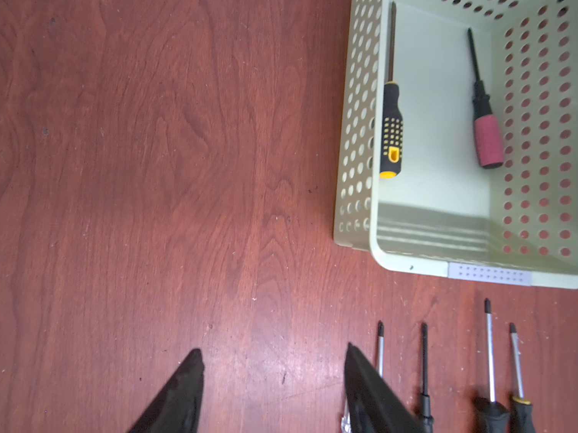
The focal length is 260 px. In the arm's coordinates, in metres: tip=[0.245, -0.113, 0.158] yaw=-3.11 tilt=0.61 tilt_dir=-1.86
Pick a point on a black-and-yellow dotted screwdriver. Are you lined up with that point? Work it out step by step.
Black-and-yellow dotted screwdriver: at (390, 167)
Going straight down, the gripper lands at: (243, 281)
Offset right in the picture: about 0.139 m
Offset up in the picture: about 0.102 m
Picture right, in the arm's axes = (cos(yaw), sin(yaw)) = (cos(-3.11), sin(-3.11)) = (-1.000, -0.032)
Picture up, in the arm's axes = (-sin(yaw), cos(yaw)) = (0.032, -1.000)
Move = offset right * picture right + offset up * picture up = 0.139 * (-1.000, -0.032) + 0.102 * (0.032, -1.000) = (-0.136, -0.106) m
Target = tip + move = (0.245, -0.113) + (-0.136, -0.106) = (0.109, -0.219) m
Length of the move = sqrt((-0.136)^2 + (-0.106)^2) = 0.172 m
Lined up (within 0.02 m)? 0.172 >= 0.02, so no
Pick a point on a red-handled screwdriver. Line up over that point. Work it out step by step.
Red-handled screwdriver: at (487, 135)
Going straight down, the gripper lands at: (243, 281)
Offset right in the picture: about 0.273 m
Offset up in the picture: about 0.145 m
Picture right, in the arm's axes = (cos(yaw), sin(yaw)) = (cos(-3.11), sin(-3.11)) = (-1.000, -0.032)
Picture up, in the arm's axes = (-sin(yaw), cos(yaw)) = (0.032, -1.000)
Move = offset right * picture right + offset up * picture up = 0.273 * (-1.000, -0.032) + 0.145 * (0.032, -1.000) = (-0.268, -0.154) m
Target = tip + move = (0.245, -0.113) + (-0.268, -0.154) = (-0.023, -0.267) m
Length of the move = sqrt((-0.268)^2 + (-0.154)^2) = 0.309 m
Already lined up (within 0.02 m)? 0.309 >= 0.02, so no
